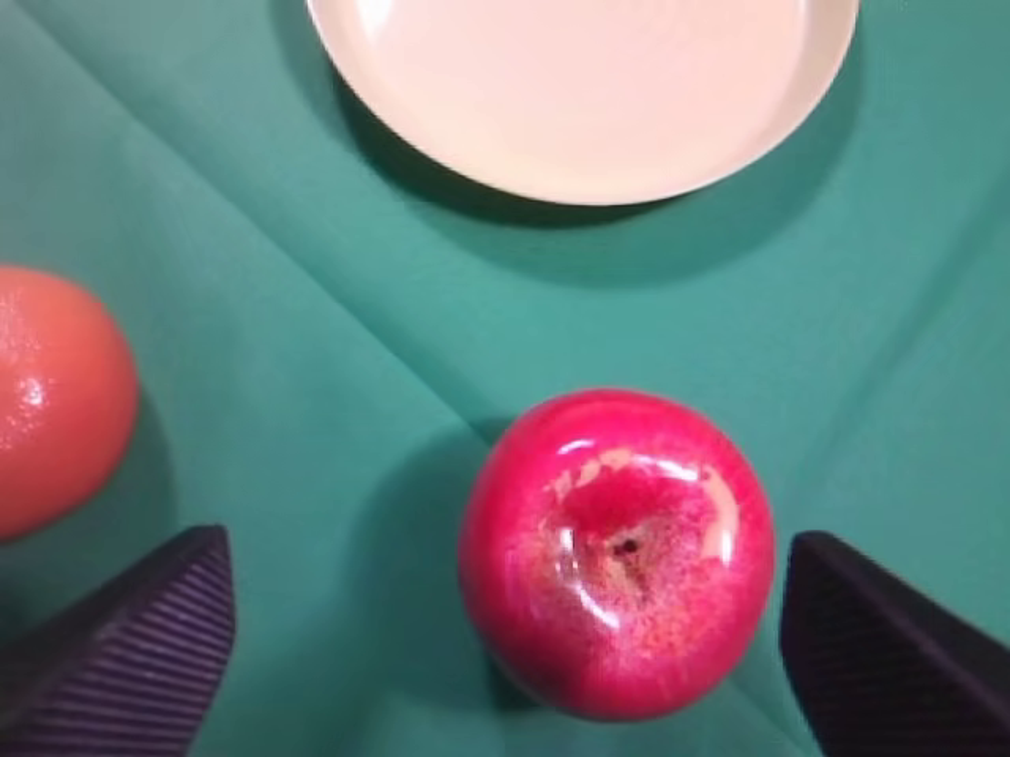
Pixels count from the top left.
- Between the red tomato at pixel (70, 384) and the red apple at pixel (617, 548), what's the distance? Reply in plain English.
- The straight-line distance between the red tomato at pixel (70, 384) and the red apple at pixel (617, 548) is 13.8 centimeters.
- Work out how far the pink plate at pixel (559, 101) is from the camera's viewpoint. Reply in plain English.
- The pink plate at pixel (559, 101) sits 26.2 centimeters from the camera.
